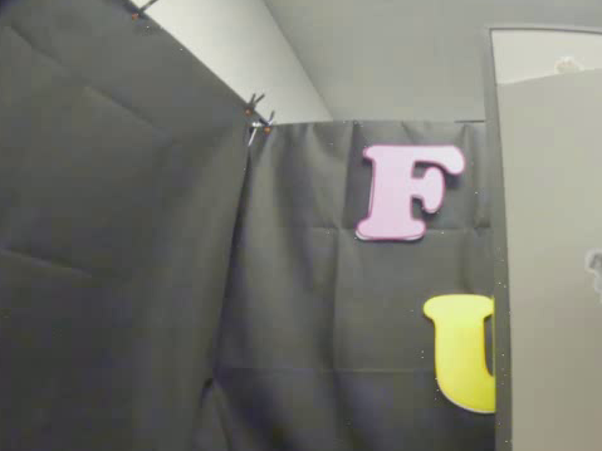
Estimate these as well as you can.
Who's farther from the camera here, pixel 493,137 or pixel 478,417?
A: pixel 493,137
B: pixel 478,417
B: pixel 478,417
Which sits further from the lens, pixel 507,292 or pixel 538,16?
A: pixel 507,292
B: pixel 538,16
B: pixel 538,16
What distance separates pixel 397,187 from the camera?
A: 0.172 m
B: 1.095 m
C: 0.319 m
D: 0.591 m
B: 1.095 m
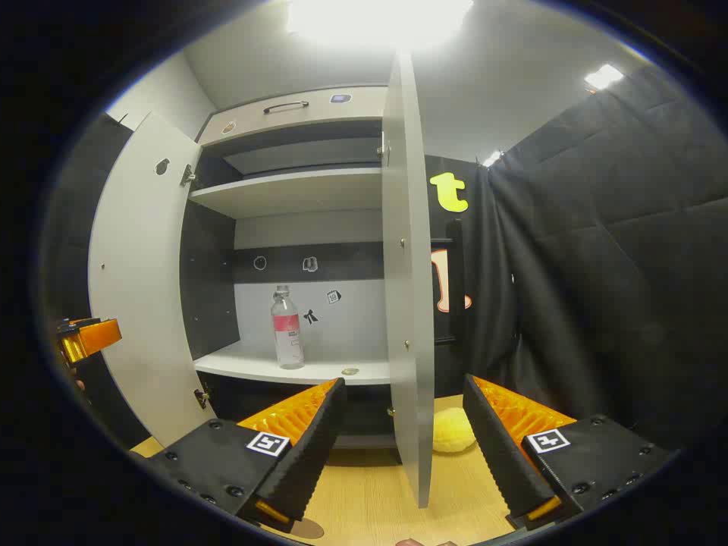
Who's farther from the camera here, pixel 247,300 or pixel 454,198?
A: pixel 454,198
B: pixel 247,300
A: pixel 454,198
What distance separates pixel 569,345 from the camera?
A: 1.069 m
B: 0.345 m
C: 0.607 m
C: 0.607 m
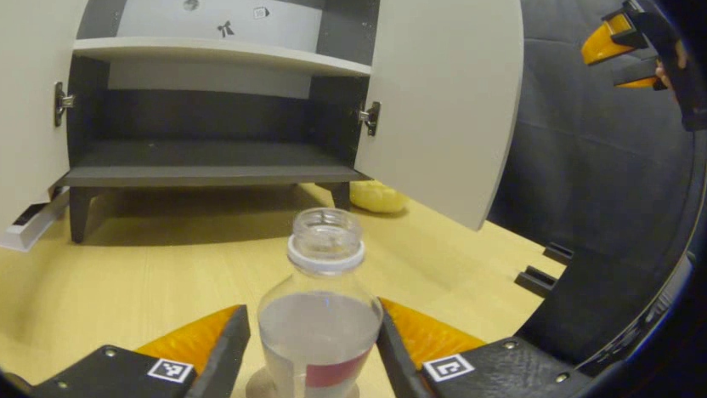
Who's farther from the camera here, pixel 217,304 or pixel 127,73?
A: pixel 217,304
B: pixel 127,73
B: pixel 127,73
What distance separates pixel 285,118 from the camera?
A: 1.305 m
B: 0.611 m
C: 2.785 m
B: 0.611 m
